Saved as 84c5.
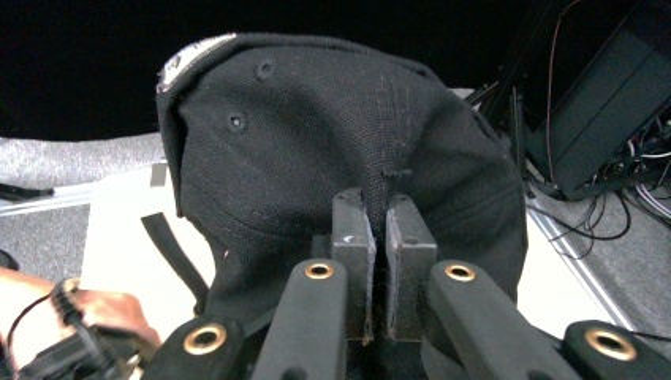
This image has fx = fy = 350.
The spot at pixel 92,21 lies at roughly 86.4 centimeters from the camera.
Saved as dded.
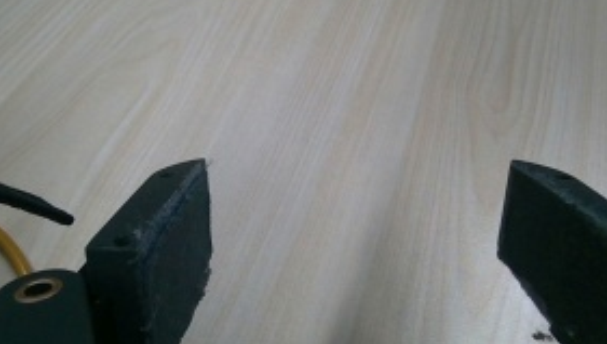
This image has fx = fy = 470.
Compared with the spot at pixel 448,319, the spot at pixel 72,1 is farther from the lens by 10.0 centimeters.
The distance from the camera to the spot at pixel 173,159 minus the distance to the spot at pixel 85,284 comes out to 12.9 centimeters.
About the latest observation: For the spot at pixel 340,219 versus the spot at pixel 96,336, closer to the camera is the spot at pixel 96,336.
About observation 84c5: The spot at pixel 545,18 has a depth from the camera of 110.2 centimeters.
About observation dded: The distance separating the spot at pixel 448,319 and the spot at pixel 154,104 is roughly 15.4 centimeters.
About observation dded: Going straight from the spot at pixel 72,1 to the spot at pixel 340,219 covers 19.8 centimeters.
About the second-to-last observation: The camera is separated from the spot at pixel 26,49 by 87.8 centimeters.
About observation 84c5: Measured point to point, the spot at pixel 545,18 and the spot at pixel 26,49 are 150.1 centimeters apart.
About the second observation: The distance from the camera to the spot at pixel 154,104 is 21.7 centimeters.
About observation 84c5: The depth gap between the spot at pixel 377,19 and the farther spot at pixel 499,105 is 28.0 centimeters.
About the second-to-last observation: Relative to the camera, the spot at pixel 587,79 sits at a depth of 114.8 centimeters.
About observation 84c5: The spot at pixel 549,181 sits 134.5 centimeters from the camera.
